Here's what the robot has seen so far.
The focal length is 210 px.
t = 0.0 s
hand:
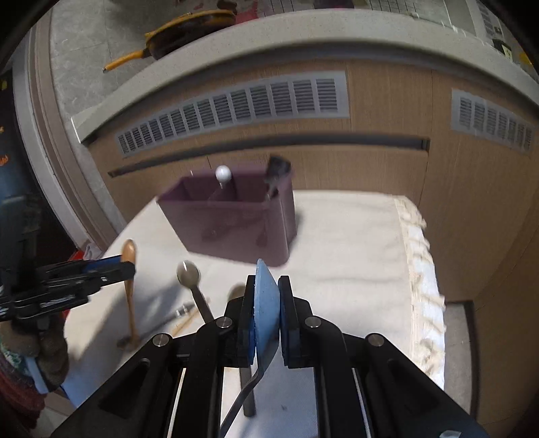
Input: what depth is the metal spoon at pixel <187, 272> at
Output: The depth is 28.2 cm.
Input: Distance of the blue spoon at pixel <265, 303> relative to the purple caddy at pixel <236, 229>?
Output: roughly 16.0 cm
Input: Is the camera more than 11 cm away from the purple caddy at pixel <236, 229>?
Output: yes
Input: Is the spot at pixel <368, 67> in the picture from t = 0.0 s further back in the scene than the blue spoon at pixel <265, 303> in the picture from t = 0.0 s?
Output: yes
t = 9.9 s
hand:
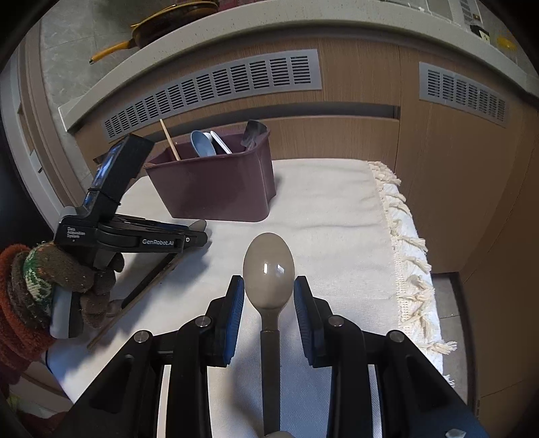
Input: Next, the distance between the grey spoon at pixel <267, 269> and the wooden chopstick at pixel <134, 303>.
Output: They're about 20.7 cm apart.
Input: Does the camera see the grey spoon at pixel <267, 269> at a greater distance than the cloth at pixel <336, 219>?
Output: no
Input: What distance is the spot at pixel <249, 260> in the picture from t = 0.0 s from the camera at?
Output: 27.5 cm.
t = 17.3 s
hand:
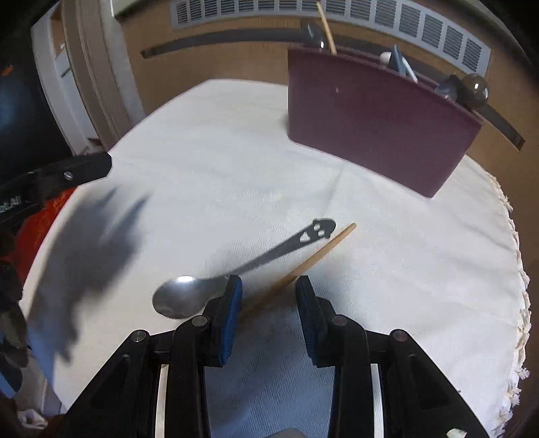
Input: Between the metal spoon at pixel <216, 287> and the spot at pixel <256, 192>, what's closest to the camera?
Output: The metal spoon at pixel <216, 287> sits closer.
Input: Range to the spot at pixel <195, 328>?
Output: I'd estimate 7.3 cm.
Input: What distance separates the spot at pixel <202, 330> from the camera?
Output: Approximately 7.2 cm.
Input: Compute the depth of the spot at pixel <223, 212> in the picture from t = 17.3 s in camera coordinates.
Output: Close to 15.5 cm.
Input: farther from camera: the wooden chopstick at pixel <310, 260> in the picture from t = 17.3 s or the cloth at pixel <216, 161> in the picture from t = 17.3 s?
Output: The cloth, by depth.
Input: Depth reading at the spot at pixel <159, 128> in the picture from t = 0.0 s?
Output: It's roughly 38.3 cm from the lens.
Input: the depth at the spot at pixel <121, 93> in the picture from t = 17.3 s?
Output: I'd estimate 37.3 cm.
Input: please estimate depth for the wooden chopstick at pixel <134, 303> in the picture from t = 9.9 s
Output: It's 21.2 cm away.
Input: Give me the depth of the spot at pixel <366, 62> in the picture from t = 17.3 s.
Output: Somewhere near 10.4 cm.
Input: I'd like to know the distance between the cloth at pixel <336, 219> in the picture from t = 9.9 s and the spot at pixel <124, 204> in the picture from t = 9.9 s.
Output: It's about 46.1 cm.
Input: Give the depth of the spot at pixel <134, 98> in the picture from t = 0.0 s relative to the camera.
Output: Approximately 31.5 cm.
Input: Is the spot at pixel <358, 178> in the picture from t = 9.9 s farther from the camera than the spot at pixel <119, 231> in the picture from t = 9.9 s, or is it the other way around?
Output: The spot at pixel <358, 178> in the picture from t = 9.9 s, it's more distant.
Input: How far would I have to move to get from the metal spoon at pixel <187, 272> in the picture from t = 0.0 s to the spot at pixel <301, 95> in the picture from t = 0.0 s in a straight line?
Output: approx 32.5 cm
